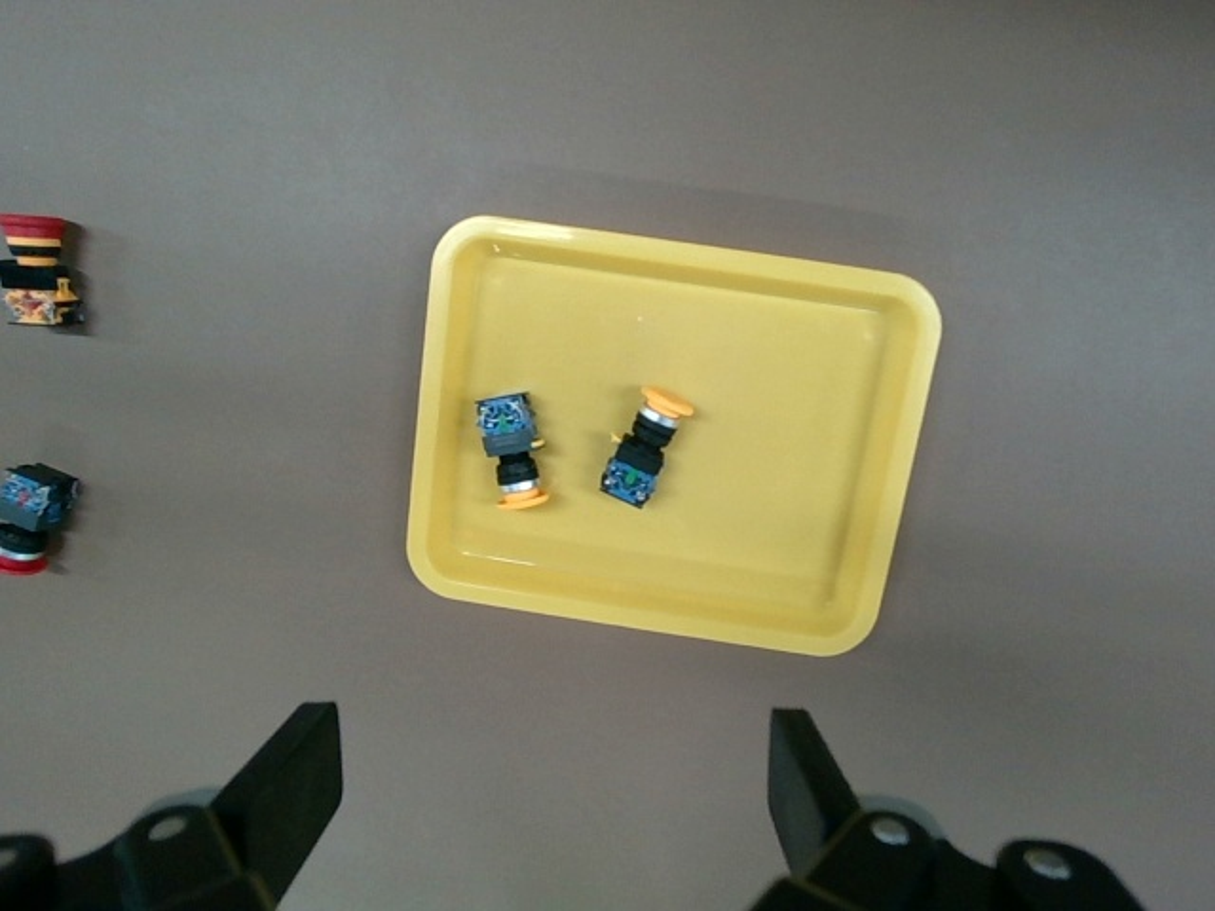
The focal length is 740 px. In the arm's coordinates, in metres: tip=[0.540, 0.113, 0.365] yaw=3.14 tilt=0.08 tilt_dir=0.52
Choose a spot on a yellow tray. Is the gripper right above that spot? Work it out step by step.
Yellow tray: pixel (762, 541)
Where the gripper would land: (625, 469)
Error right in the image ~ 0.096 m
Error up in the image ~ -0.059 m
Image right, in the arm's axes = (cos(yaw), sin(yaw)) = (cos(3.14), sin(3.14)) = (-1.000, 0.002)
Image up, in the arm's axes = (-sin(yaw), cos(yaw)) = (-0.002, -1.000)
Move = error right * image right + error up * image up = 0.096 * (-1.000, 0.002) + (-0.059) * (-0.002, -1.000) = (-0.096, 0.059) m
Goal = tip + move = (0.540, 0.113) + (-0.096, 0.059) = (0.444, 0.172) m
Length of the move = sqrt((-0.096)**2 + 0.059**2) = 0.113 m
Lined up (within 0.02 m)? 0.113 >= 0.02, so no
